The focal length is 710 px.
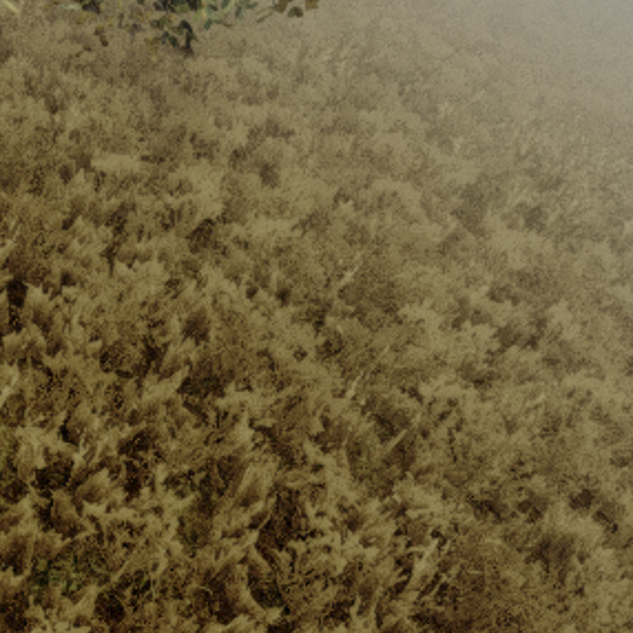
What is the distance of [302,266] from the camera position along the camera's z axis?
6145 mm

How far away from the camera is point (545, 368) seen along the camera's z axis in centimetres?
722

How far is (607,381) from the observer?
6694 mm

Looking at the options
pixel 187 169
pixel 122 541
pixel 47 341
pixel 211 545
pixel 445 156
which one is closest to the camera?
pixel 122 541

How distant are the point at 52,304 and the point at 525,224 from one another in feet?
22.5

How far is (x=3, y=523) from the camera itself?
12.0 feet

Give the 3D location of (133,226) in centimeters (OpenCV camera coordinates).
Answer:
(-152, -75, 564)

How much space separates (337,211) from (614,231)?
4357mm

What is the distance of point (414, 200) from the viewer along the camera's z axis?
785 centimetres

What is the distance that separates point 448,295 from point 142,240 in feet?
9.35

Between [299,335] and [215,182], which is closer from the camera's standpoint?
[299,335]

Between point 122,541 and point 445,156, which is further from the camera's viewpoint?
point 445,156

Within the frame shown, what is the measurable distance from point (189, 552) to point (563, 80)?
13.6 metres

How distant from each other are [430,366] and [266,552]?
86.6 inches

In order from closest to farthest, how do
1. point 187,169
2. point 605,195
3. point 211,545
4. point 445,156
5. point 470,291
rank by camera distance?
1. point 211,545
2. point 187,169
3. point 470,291
4. point 445,156
5. point 605,195

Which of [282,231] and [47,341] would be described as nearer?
[47,341]

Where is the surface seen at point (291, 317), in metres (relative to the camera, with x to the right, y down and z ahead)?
(-0.25, -0.02, 5.94)

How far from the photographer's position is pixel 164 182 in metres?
6.75

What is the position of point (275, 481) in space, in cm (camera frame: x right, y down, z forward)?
(-29, 98, 456)

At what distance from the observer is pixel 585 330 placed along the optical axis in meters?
7.64

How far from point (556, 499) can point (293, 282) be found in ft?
8.27

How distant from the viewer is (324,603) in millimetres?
4055

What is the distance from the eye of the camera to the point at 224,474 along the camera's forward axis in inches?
186
